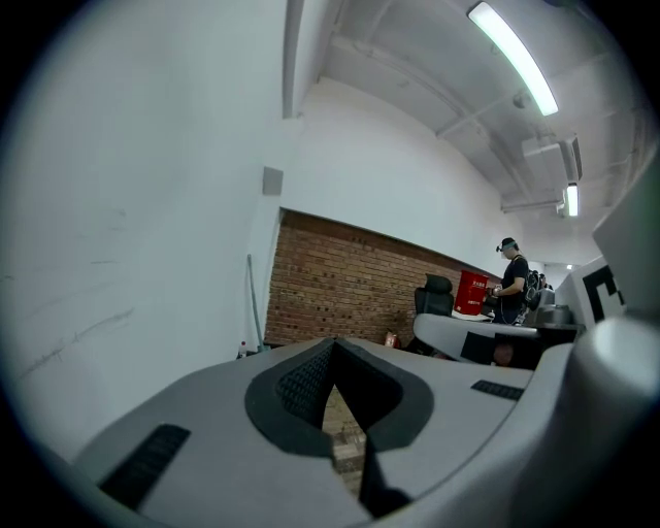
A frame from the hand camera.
Input: What's the distance from my viewpoint to the point at column 261, row 167 (metres)? Roughly is fine.
Output: 0.9 metres
Input: How far back from the lens is the point at column 409, row 333 (metres)? Roughly is fine.
Output: 1.8 metres
Input: how far is it the point at column 233, row 276 to the point at column 405, row 258
Measure in metres. Roughly is fine.
Output: 1.7 metres
